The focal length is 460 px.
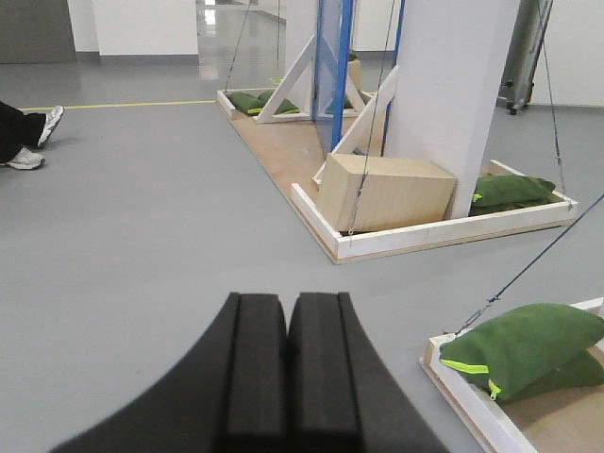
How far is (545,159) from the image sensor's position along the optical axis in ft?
9.533

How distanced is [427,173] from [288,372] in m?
1.827

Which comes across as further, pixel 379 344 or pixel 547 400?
pixel 379 344

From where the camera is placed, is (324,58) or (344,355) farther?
(324,58)

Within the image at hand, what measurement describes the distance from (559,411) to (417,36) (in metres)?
1.500

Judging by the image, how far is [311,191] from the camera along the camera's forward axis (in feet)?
7.453

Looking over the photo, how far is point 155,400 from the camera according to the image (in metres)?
0.091

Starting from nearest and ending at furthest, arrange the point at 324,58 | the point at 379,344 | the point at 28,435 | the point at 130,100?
the point at 28,435, the point at 379,344, the point at 324,58, the point at 130,100

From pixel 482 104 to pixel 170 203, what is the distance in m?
1.369

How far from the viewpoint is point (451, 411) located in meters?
1.179

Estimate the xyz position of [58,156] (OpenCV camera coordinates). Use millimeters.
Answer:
(-1282, -280, 2595)

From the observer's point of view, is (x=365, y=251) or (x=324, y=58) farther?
(x=324, y=58)

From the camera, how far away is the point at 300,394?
0.095 metres

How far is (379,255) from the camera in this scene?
70.37 inches

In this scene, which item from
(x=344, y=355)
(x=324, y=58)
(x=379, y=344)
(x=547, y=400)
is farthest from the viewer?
(x=324, y=58)

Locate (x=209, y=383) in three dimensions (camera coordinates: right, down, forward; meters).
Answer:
(-0.017, 0.036, 0.096)

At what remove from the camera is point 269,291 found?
4.844 feet

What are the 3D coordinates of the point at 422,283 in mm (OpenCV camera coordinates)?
(471, 273, 1652)

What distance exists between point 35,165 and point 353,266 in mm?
1758

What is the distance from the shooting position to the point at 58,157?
101.60 inches

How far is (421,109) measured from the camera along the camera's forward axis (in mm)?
2028

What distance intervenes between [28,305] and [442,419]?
4.131 ft
